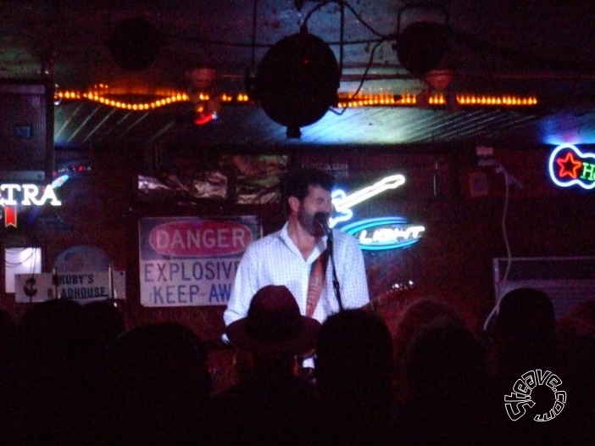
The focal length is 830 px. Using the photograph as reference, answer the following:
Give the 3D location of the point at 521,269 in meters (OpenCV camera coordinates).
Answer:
(2.67, 0.55, 9.90)

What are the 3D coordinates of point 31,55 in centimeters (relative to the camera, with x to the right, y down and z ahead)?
(-183, -115, 572)

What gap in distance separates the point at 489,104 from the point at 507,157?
9.45 ft

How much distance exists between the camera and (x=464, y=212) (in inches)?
392

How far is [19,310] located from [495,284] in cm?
535

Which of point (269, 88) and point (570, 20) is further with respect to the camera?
point (570, 20)

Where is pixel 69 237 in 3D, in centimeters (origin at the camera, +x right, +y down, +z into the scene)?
(-243, 16, 888)

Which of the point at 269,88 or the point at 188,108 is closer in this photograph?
the point at 269,88

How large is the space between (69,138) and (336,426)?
21.3 feet

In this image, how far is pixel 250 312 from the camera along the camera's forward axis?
3451 mm

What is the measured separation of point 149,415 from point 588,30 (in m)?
4.23

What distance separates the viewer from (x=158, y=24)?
5156mm

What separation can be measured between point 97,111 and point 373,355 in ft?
16.5

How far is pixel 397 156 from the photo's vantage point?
977cm

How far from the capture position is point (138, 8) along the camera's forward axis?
4.90 m

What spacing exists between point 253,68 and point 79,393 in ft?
9.78

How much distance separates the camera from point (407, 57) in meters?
4.93

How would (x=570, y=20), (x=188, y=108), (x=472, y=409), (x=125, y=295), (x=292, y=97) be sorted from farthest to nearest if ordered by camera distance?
(x=125, y=295) > (x=188, y=108) > (x=570, y=20) > (x=292, y=97) > (x=472, y=409)

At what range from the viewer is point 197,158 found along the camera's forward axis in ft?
30.3

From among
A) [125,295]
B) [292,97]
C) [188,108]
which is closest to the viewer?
[292,97]

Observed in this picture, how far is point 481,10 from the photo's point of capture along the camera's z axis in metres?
5.08

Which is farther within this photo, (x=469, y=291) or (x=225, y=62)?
(x=469, y=291)

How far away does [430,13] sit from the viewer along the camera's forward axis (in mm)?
5047
